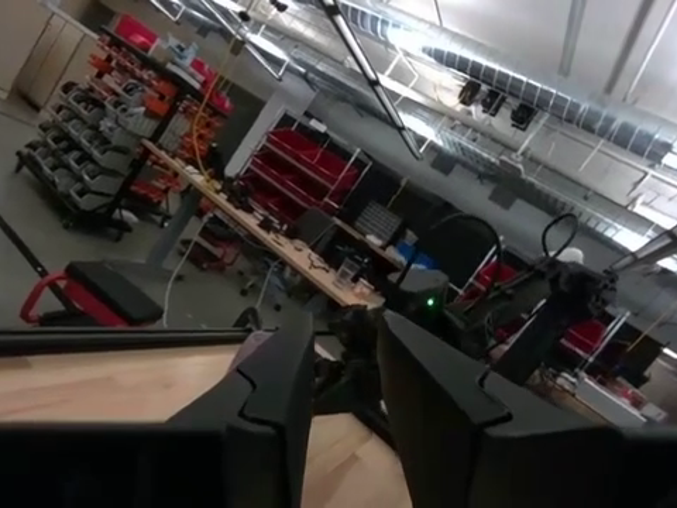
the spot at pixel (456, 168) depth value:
4.87 m.
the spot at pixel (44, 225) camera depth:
2.70 m.
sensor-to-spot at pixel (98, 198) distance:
3.06 m.
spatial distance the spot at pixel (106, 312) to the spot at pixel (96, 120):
2.02 m.
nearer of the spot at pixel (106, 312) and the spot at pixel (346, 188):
The spot at pixel (106, 312).
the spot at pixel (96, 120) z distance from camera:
3.11 m.
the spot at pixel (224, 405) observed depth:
0.06 m.
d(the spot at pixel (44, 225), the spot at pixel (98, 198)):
0.44 m.
